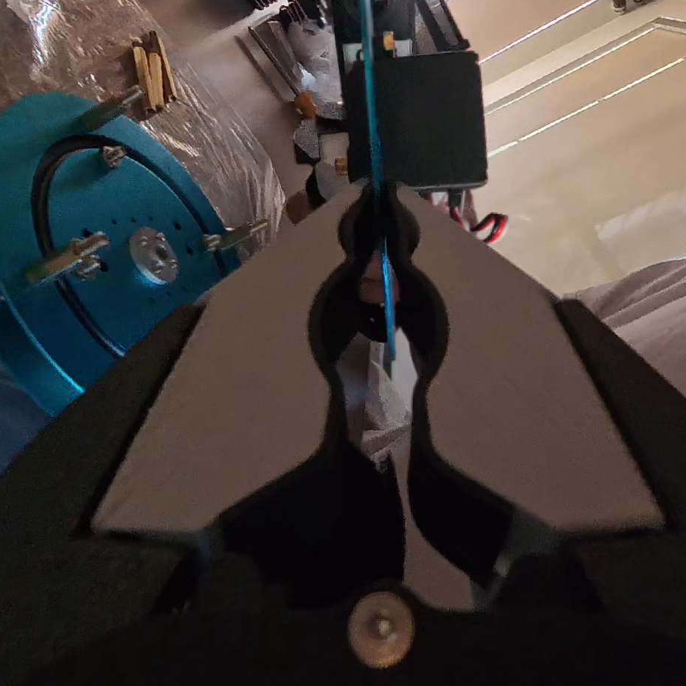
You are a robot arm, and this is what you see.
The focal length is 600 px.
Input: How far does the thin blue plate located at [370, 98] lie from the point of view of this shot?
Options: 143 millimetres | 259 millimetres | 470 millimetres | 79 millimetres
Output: 143 millimetres
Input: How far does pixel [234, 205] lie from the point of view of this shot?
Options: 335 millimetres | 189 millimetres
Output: 335 millimetres
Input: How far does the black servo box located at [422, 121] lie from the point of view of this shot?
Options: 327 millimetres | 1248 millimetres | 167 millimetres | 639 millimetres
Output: 167 millimetres
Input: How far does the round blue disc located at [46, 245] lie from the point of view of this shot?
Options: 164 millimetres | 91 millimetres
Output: 164 millimetres
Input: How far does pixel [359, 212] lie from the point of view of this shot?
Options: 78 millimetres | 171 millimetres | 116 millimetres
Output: 116 millimetres
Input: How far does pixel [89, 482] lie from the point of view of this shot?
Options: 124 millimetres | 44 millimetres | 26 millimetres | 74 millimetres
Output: 74 millimetres
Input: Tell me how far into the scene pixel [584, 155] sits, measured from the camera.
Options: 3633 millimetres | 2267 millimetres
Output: 3633 millimetres
